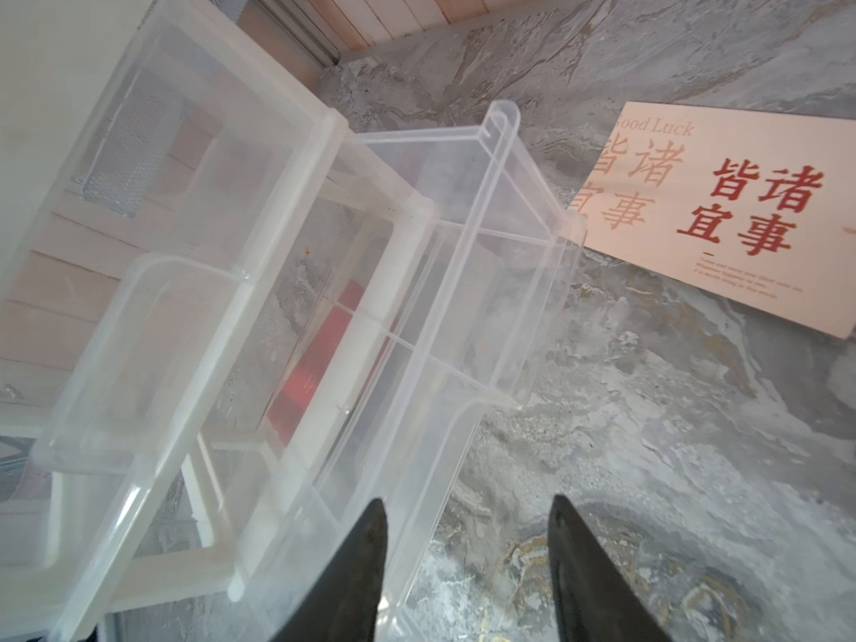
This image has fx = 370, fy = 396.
How far forward of the tool tip is the beige postcard, along the tool axis?
11.5 cm.

The beige postcard: lateral and vertical shift needed to align the TCP?
13.8 cm right and 5.1 cm up.

